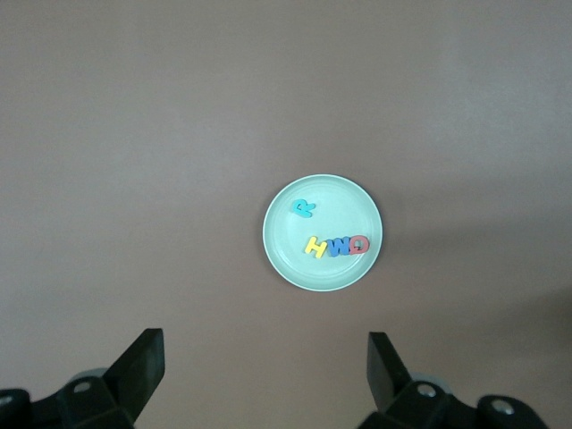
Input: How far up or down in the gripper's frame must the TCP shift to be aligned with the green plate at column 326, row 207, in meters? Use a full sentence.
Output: The up/down offset of the green plate at column 326, row 207 from the tool axis, in the gripper's frame, is 0.042 meters up.
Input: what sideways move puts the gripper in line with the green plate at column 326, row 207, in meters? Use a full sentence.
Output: Compared with the fingertips, the green plate at column 326, row 207 sits off to the side by 0.075 meters to the right.
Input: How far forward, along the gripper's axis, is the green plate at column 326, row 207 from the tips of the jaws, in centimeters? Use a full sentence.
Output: Along where the gripper points, the separation between its tips and the green plate at column 326, row 207 is 43.9 centimeters.
